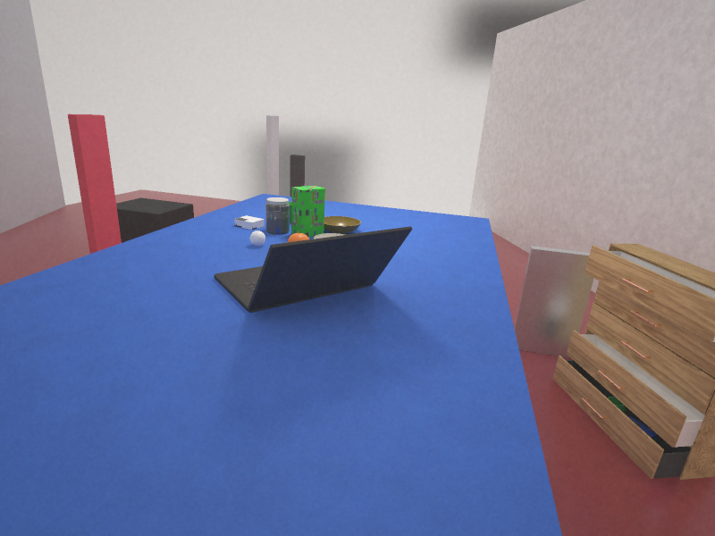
Operator: please estimate depth for the surface at [279, 296]
(A) 10 cm (B) 21 cm (C) 93 cm (D) 44 cm
Robot: C
Operator: Need depth of the box at [307, 210] from the camera.
(A) 148 cm (B) 100 cm
Robot: A
Operator: Does the surface at [397, 247] lie farther from the camera than the bowl at [340, 221]?
(A) Yes (B) No
Robot: B
Operator: hey which is further back, the surface at [326, 284] or the surface at [286, 213]
(A) the surface at [286, 213] (B) the surface at [326, 284]
Robot: A
Operator: Tell me whether the surface at [337, 280] is closer to the camera than the surface at [335, 230].
(A) No (B) Yes
Robot: B
